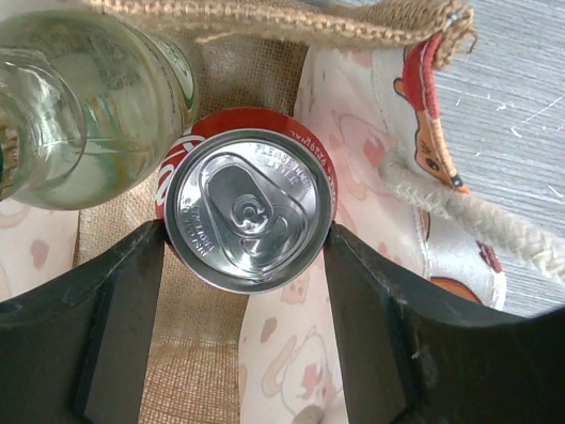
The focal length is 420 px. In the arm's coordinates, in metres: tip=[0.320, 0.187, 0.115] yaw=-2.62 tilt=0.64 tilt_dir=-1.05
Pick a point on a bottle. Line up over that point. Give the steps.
Bottle: pixel (74, 112)
Going straight down, the gripper lands at: (243, 231)
Offset right in the picture ≈ -0.040 m
Offset up in the picture ≈ 0.044 m
Picture right, in the arm's axes = (cos(yaw), sin(yaw)) = (cos(-2.62), sin(-2.62)) = (-0.867, -0.498)
Picture up, in the arm's axes = (-sin(yaw), cos(yaw)) = (0.498, -0.867)
Move = offset right × picture right + offset up × picture up = -0.040 × (-0.867, -0.498) + 0.044 × (0.498, -0.867) = (0.057, -0.018) m
Goal = tip + move = (0.320, 0.187) + (0.057, -0.018) = (0.377, 0.169) m
Length of the move = √(0.057² + (-0.018)²) = 0.060 m
Lined up already (within 0.02 m)? 0.060 ≥ 0.02, so no
